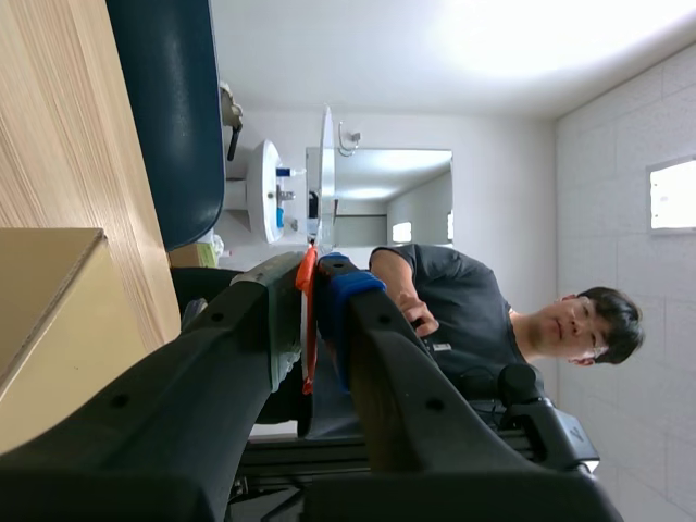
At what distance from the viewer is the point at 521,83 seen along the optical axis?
213.0 cm

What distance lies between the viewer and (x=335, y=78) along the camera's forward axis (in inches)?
83.29

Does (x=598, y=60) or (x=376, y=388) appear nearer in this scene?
(x=376, y=388)

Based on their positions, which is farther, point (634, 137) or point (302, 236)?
point (302, 236)

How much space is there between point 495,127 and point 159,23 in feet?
8.105

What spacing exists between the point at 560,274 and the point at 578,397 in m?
0.733

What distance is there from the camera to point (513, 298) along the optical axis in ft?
8.659

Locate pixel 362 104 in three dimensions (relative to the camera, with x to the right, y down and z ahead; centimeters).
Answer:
(4.5, -88.0, 243.8)

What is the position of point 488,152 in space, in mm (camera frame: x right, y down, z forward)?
(823, -648, 2606)

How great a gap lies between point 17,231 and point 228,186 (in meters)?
2.212

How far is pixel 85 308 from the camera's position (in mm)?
154

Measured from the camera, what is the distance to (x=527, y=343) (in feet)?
3.739

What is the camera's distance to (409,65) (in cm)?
197.5

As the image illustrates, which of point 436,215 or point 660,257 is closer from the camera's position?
point 660,257

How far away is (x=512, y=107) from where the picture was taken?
244.7cm

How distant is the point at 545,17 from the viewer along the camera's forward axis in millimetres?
1570

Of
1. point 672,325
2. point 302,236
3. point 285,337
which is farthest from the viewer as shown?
point 302,236

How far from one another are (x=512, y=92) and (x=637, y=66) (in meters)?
0.562

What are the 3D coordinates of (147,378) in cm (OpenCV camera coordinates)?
(-3.1, 1.8, 6.4)

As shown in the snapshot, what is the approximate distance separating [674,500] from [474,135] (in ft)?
6.820

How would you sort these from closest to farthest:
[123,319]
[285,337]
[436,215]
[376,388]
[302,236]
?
[376,388]
[285,337]
[123,319]
[302,236]
[436,215]

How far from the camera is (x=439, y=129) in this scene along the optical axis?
2584 millimetres

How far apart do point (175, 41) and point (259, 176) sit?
5.762 ft
